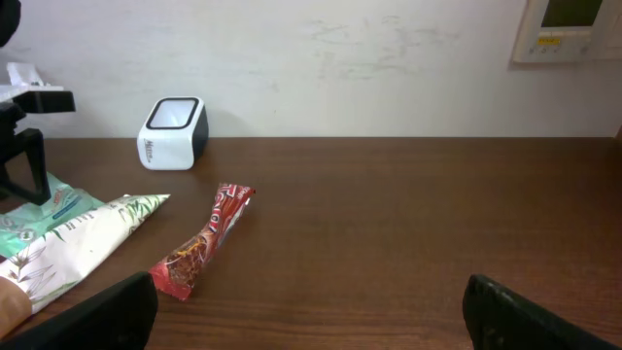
Input: In the approach direction, what's the distance between the fingertips and the teal packet (cm)? Number only.
Output: 23.0
Input: What is the separation between the fingertips and the snack seen at (x=176, y=271) (cm)? Number only.
Output: 25.3
Input: From the jaws, how far left or right is the teal packet (cm)?
Output: left by 31.9
